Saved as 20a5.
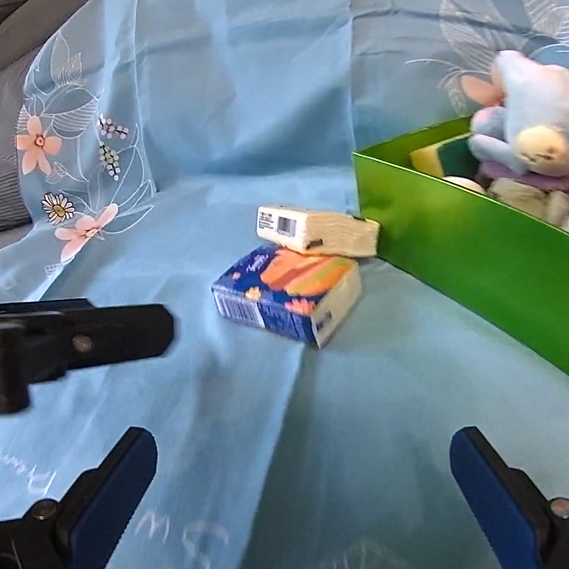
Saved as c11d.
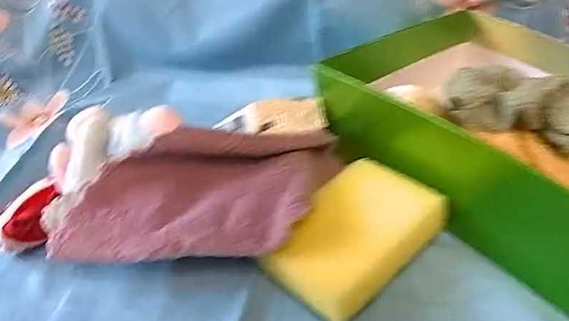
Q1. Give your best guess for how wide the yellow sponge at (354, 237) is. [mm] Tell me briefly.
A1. 61 millimeters wide.

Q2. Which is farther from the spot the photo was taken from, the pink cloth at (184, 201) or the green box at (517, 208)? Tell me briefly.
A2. The pink cloth, I'd say.

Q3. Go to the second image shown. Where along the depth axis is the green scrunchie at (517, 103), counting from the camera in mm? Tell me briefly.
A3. It's about 216 millimeters away.

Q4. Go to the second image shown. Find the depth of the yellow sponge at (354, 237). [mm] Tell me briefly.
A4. Roughly 220 millimeters.

